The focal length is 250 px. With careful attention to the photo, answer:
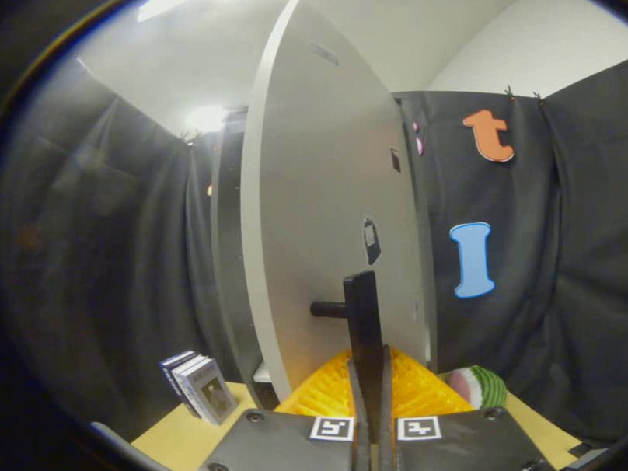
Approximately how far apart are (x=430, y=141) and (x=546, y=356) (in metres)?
1.10

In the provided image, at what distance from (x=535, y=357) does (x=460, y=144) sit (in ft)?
3.43

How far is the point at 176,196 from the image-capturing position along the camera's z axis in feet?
3.49

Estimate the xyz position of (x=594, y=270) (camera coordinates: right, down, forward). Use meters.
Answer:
(0.881, 0.123, 0.431)

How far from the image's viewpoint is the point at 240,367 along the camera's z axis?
16.39 inches

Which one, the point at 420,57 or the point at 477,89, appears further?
the point at 420,57

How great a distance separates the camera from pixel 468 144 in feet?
2.42

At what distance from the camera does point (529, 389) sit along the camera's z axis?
1.969 feet

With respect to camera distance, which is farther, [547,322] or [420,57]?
[420,57]

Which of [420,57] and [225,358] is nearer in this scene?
[225,358]

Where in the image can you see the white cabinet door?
[318,213]

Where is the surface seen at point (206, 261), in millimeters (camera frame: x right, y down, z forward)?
(-461, 117, 1009)

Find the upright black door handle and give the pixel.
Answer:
(363, 322)

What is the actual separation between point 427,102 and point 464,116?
159 millimetres

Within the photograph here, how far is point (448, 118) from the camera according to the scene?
0.76m

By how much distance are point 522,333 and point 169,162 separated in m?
1.72

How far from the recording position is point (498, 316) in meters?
0.69

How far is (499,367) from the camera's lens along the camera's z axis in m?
0.68

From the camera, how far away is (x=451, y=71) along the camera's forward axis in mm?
1320
